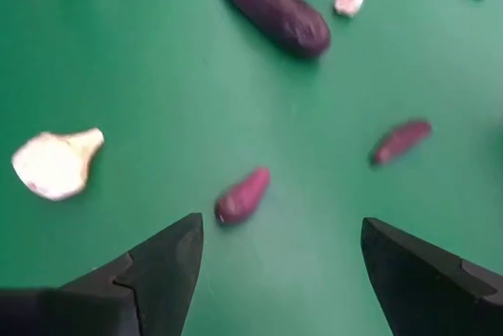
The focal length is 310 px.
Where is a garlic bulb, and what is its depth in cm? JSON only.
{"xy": [50, 161], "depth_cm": 20.9}
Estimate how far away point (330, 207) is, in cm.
25.2
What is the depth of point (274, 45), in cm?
31.6
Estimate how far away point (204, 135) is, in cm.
26.8
